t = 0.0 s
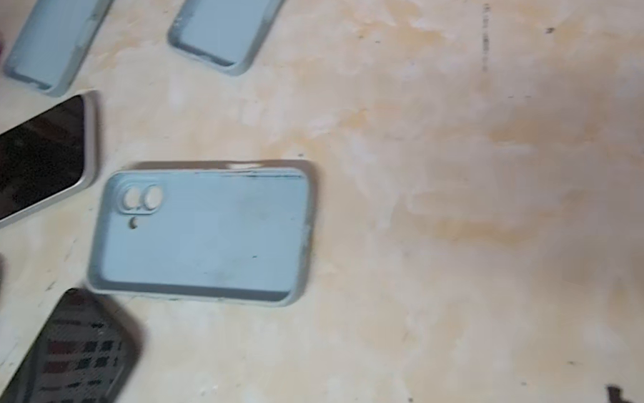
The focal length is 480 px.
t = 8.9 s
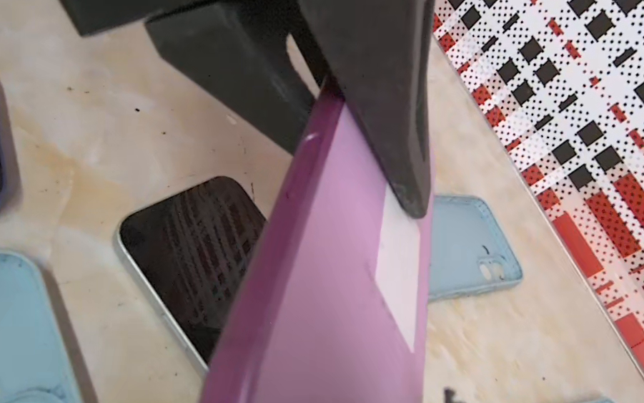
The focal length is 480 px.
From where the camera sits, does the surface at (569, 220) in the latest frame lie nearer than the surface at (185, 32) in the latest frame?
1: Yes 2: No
2
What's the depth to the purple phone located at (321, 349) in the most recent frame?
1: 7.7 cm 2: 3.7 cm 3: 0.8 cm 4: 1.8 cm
1
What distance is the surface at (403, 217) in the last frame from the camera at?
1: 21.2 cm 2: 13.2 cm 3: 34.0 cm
2
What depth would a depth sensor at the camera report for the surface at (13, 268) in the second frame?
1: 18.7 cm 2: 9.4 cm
1
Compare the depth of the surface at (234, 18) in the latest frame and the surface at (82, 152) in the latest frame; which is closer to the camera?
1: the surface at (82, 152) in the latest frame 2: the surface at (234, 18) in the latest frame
2
